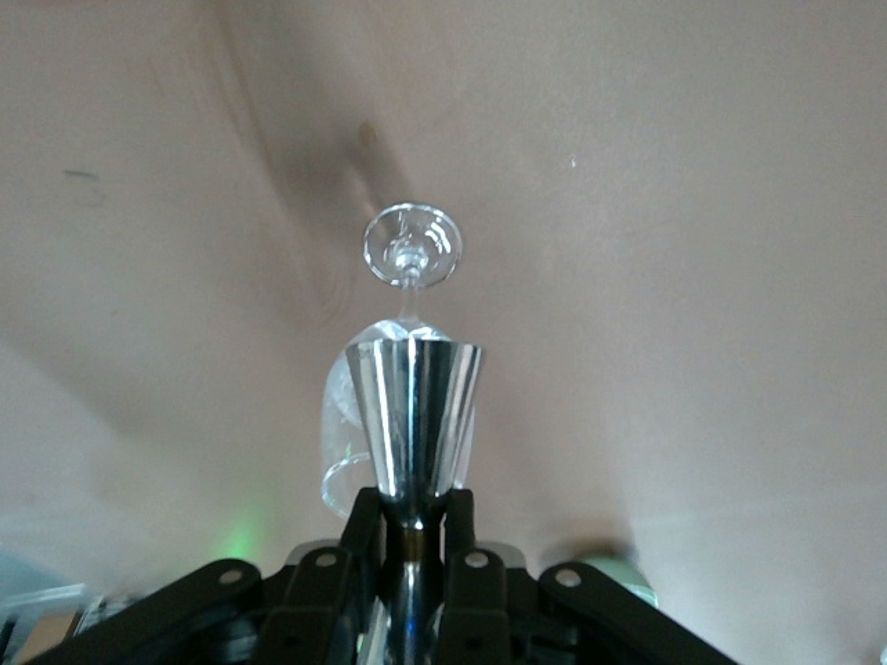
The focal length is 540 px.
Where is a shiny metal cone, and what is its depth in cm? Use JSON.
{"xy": [413, 384], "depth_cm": 14.1}
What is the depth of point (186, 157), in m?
0.334
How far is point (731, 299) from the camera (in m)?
0.413
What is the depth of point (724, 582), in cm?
77.5
